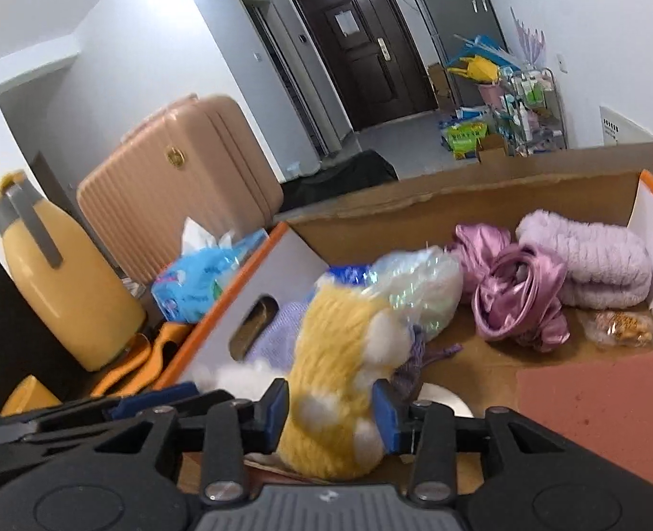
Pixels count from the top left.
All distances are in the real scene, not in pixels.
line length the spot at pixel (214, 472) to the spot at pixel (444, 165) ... 271 cm.
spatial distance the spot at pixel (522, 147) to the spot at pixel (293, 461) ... 204 cm.
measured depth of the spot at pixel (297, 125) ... 319 cm.
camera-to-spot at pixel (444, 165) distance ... 249 cm.
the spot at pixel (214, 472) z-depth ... 6 cm.
